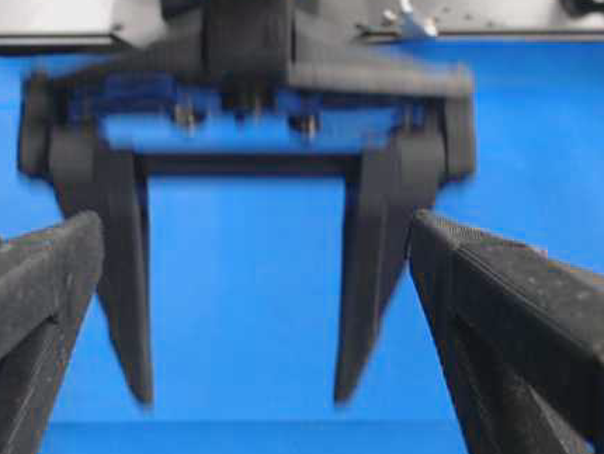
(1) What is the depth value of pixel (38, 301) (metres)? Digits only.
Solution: 0.130
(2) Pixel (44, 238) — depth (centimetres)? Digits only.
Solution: 14.0
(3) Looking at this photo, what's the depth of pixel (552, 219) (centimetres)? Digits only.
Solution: 57.5
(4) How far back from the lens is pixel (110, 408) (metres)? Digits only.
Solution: 0.465
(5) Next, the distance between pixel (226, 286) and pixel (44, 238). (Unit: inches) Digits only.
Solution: 15.2
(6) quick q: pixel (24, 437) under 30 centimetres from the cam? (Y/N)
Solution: Y
